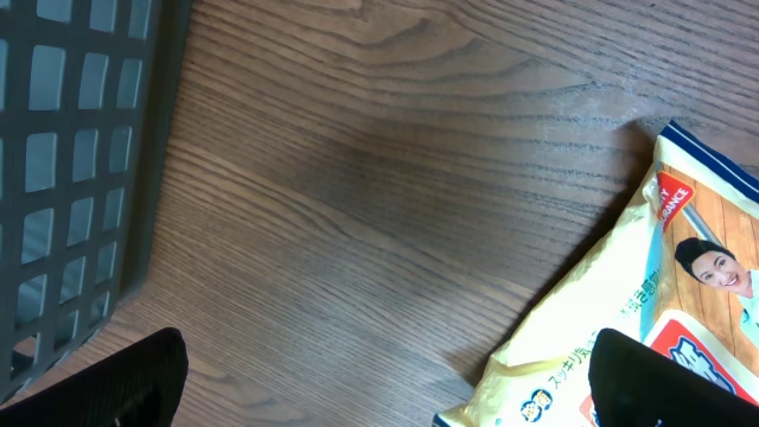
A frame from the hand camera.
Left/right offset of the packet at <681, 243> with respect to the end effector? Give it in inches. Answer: 5.5 inches to the right
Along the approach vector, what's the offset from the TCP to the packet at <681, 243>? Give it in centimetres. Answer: Approx. 8.3 centimetres
